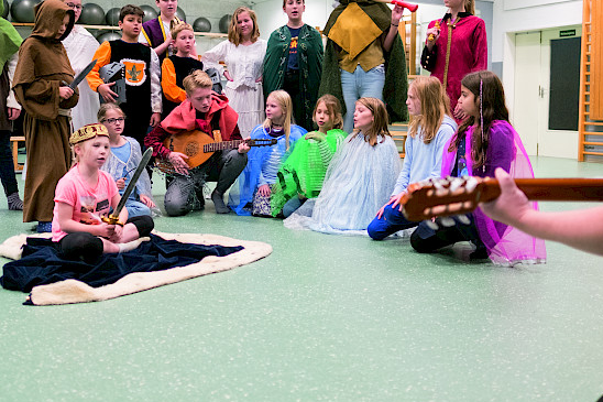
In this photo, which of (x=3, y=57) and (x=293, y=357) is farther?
(x=3, y=57)

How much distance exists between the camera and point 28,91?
3.83 m

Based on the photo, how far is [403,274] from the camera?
291 centimetres

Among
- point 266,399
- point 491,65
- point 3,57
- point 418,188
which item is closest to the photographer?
point 418,188

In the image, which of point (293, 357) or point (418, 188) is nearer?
point (418, 188)

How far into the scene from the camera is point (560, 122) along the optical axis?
31.5 feet

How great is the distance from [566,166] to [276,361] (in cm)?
703

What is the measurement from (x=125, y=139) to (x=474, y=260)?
7.71ft

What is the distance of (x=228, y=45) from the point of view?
518 cm

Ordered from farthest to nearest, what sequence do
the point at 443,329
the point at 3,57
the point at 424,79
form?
the point at 3,57, the point at 424,79, the point at 443,329

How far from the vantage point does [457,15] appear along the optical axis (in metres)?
4.32

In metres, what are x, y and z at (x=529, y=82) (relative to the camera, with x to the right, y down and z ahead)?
(3.39, -1.76, 9.99)

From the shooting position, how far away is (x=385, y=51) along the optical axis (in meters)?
4.73

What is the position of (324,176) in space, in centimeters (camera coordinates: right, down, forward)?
(14, -15, 433)

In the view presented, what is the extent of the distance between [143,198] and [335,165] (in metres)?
1.25

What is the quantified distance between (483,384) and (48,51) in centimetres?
322

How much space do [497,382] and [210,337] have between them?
0.84 metres

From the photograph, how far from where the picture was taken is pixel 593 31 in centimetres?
866

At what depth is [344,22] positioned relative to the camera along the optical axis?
184 inches

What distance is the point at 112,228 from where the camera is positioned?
2.96m

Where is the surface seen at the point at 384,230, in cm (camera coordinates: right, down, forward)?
(45, 16, 367)

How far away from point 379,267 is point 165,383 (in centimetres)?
151

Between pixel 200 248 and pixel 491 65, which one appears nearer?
pixel 200 248
